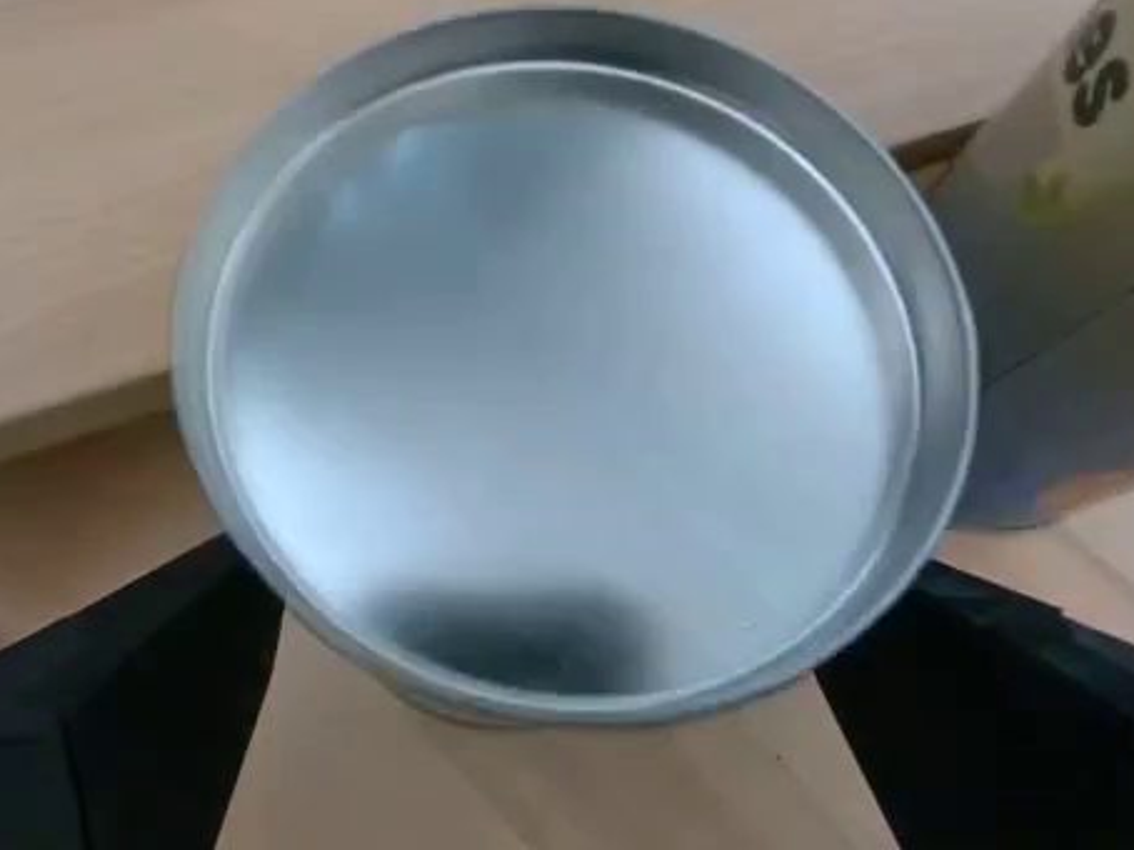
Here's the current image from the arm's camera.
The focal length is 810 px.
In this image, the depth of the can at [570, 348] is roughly 8 centimetres.
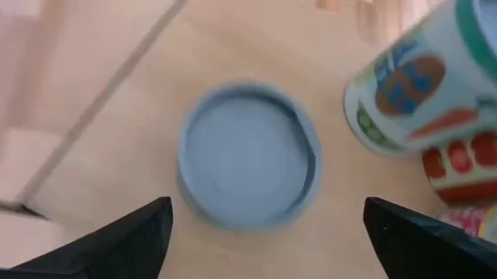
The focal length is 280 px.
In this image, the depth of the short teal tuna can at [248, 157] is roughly 13 centimetres.
